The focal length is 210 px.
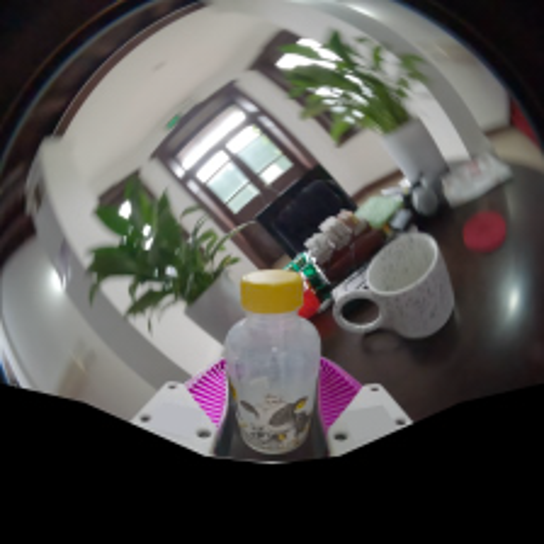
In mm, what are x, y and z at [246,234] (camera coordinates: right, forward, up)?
(-447, 3572, 629)

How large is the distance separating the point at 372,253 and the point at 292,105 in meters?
3.260

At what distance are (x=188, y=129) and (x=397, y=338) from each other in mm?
3837

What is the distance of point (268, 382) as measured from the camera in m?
0.092

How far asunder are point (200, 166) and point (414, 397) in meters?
3.818

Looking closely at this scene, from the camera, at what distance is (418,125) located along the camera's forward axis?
32.1cm

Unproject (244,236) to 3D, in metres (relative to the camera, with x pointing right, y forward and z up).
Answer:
(-0.475, 3.473, 0.571)

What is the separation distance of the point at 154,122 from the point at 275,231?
3250 millimetres

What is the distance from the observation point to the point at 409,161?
39.8 centimetres

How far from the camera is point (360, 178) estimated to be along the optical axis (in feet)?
9.484

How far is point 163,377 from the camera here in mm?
1086

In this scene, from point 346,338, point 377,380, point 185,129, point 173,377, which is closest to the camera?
point 377,380

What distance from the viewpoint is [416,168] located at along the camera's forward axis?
1.300 ft

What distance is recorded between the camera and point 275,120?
2586mm

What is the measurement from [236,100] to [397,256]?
3845 mm

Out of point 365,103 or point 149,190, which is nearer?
point 365,103

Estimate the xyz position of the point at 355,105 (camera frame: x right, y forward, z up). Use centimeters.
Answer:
(21.5, 38.7, 42.8)

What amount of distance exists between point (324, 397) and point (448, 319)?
18.4cm

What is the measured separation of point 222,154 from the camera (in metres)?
3.097

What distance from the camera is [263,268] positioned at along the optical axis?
351.8 centimetres

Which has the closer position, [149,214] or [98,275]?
[98,275]

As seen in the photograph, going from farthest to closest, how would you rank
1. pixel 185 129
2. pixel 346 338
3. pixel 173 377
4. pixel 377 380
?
pixel 185 129, pixel 173 377, pixel 346 338, pixel 377 380
